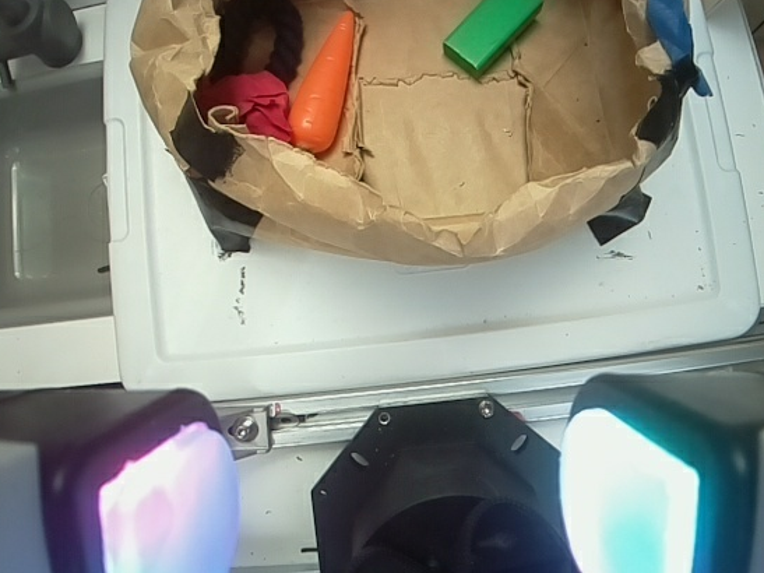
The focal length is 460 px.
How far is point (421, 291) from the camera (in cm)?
28.6
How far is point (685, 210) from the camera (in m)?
0.286
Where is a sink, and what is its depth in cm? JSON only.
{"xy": [27, 222], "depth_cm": 34.0}
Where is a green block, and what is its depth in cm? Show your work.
Pixel: (495, 24)
Endpoints: (475, 8), (512, 43)
Size in pixels = sqrt((512 - 475)**2 + (43 - 8)**2) = 51 px
True size ~ 3.1 cm
Distance from the camera = focal length * true size / size in pixels = 460 * 3.1 / 51 = 28.0 cm
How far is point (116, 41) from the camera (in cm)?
31.2
